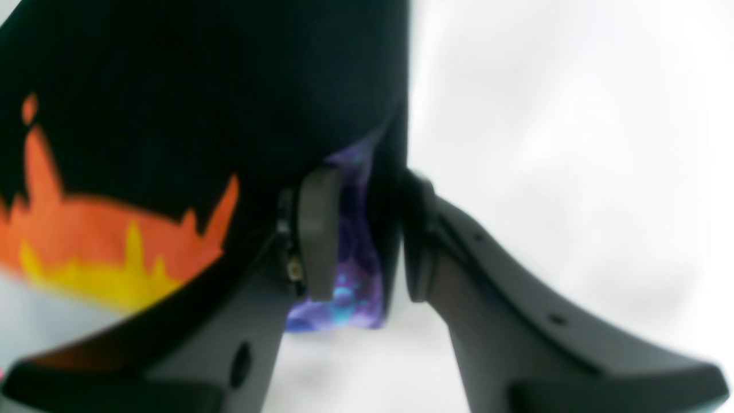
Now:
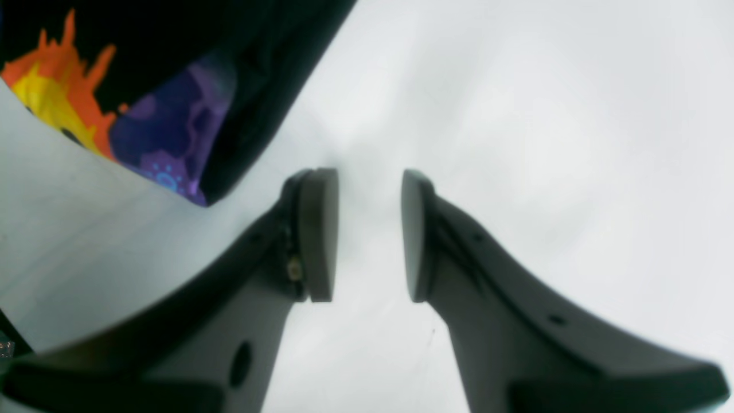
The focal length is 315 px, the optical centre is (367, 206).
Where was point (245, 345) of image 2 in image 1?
on the gripper
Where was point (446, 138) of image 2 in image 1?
[512, 124]
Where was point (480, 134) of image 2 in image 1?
[565, 118]
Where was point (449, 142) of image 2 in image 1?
[516, 130]
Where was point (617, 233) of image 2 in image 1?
out of view
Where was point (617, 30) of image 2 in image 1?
out of view
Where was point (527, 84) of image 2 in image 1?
[643, 40]
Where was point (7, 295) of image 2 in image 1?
out of view
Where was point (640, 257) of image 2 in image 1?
out of view
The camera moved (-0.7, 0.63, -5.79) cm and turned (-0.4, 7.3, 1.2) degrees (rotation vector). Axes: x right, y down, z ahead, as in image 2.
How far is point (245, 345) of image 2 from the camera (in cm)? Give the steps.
Match in image 1: it moves with the camera, so can't triangulate
Estimated depth ~ 6.9 cm
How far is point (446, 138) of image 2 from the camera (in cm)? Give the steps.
Match in image 1: (512, 124)
Lens distortion: small
Corrected for the turn = (512, 124) rotated by (0.4, -7.3, -1.2) degrees = (464, 123)
Shift in x = 464 - 446 = 18 px
Pixels from centre = 464 - 367 = 97 px
Depth = (focal length * move right - pixels from centre * move ahead) / shift = (315 * (-0.7) - 97 * (-5.79)) / 18 = (-220.5 - (-561.63)) / 18 = 341.13 / 18 = 19.0 cm
